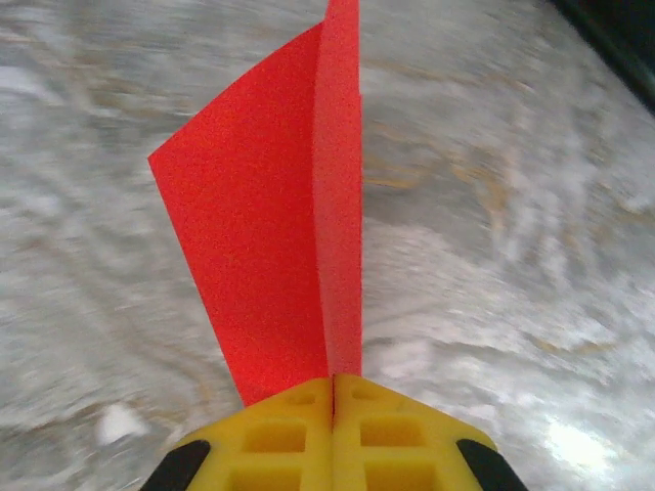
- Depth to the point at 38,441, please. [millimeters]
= 182
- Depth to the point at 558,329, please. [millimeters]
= 177
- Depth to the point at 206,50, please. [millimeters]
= 180
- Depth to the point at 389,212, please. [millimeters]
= 178
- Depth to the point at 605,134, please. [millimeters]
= 176
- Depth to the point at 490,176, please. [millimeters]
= 177
